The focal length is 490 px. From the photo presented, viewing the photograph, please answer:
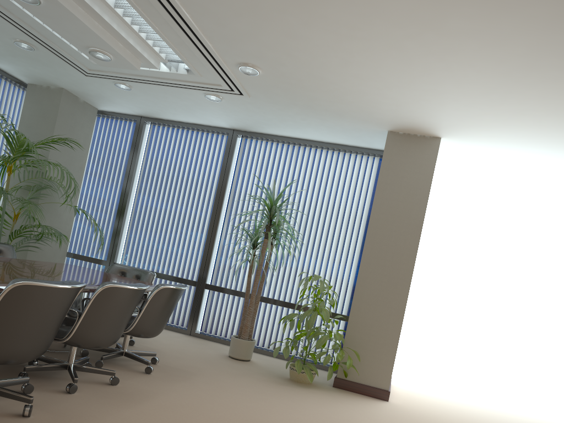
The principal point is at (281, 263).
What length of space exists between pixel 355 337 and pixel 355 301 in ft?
1.37

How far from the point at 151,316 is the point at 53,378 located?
37.9 inches

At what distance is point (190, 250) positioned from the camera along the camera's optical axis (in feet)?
23.5

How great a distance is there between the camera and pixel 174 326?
7.07m

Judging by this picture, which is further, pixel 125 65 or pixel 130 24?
pixel 125 65

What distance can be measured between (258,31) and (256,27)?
0.07 meters

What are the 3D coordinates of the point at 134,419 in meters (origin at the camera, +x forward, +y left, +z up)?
(3.30, 1.01, -1.07)

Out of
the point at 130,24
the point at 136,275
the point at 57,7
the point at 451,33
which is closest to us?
the point at 451,33

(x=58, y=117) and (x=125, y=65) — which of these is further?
(x=58, y=117)

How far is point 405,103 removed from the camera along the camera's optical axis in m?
4.73

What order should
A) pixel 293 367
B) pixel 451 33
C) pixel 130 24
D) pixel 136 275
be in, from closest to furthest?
pixel 451 33, pixel 130 24, pixel 293 367, pixel 136 275

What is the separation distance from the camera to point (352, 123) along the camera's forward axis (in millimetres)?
5663

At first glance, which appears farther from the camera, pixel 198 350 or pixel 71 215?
pixel 71 215

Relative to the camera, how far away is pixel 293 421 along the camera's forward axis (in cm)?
402

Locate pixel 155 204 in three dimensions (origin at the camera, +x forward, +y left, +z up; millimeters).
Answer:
(7343, 1919, 885)

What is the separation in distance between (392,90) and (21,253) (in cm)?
535

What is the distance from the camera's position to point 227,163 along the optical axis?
7002mm

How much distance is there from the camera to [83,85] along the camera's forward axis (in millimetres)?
6396

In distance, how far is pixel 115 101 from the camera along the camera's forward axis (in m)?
6.83

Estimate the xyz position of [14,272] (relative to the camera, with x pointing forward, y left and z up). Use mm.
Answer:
(3825, 2106, -72)

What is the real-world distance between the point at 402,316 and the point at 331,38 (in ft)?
10.1

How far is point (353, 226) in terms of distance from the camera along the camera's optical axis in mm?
6679

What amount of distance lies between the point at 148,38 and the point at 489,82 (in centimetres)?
305
